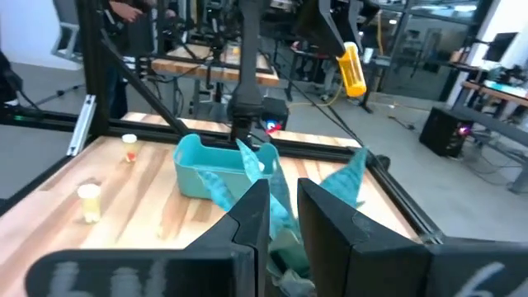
the yellow bottle near 349,61 width, estimated (millimetres) = 24
the teal bin/the white cap near 88,190 farther from lens = teal bin
the yellow bottle near 349,61 range from camera (millimetres) = 323
